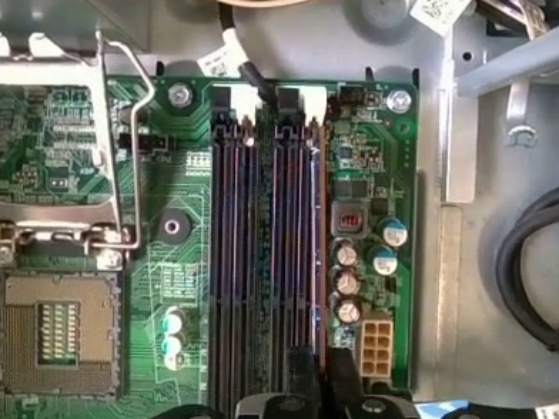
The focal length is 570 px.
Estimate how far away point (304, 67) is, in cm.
19.6
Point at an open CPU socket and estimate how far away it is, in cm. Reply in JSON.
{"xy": [59, 334], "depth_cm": 18.9}
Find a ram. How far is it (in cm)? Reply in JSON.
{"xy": [322, 255], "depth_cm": 17.7}
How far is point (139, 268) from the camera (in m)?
0.189
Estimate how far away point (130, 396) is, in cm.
19.1
